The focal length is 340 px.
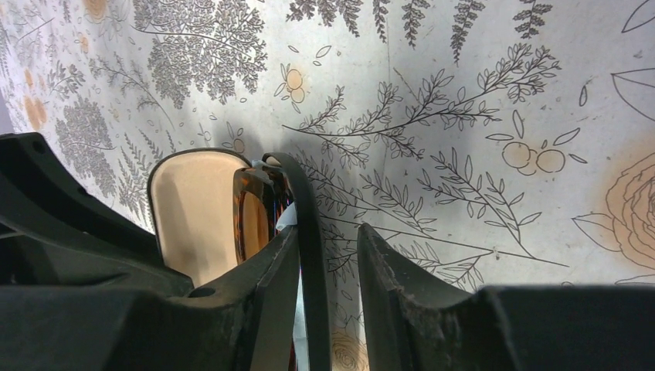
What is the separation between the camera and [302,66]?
16.0 cm

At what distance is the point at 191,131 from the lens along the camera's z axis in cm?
23.0

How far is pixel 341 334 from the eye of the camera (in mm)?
198

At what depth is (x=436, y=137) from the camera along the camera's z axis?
132 millimetres

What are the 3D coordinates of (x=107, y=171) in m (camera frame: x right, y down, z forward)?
(-0.227, -0.018, 0.336)

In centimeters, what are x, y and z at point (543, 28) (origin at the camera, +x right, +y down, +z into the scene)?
(6.6, -5.0, 10.3)

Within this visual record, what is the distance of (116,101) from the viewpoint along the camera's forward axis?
0.928 feet

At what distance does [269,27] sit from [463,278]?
0.487 feet

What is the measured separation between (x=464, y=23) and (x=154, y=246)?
0.648 ft

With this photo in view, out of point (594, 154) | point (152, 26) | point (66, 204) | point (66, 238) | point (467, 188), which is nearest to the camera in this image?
point (594, 154)

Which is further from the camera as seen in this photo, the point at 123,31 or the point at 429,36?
the point at 123,31

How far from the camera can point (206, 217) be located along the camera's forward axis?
0.187 meters

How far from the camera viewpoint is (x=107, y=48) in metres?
0.267

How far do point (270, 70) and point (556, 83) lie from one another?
126mm

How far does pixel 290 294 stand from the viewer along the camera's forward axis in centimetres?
10.8

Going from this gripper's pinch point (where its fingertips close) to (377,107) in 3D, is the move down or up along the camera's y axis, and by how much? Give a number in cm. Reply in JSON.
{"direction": "up", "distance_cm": 5.4}

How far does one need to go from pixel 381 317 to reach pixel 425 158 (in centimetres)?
7.9

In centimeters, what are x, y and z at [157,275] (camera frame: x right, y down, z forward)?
(-9.5, 4.7, 18.2)

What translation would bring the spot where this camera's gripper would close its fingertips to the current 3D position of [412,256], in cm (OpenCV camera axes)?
(3.9, 1.3, 0.5)

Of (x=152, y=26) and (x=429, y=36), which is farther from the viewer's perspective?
(x=152, y=26)

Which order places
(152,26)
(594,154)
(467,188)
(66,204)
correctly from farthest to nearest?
(152,26) → (66,204) → (467,188) → (594,154)

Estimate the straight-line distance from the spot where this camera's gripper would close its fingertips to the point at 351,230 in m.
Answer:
0.025

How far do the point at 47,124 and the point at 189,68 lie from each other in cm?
32.8

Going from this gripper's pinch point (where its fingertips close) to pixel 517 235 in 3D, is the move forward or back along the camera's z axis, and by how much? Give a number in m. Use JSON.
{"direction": "back", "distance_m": 0.025}

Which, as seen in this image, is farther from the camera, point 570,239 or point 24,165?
point 24,165

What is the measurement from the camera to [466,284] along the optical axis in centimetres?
14.2

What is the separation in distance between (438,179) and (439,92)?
3.4 centimetres
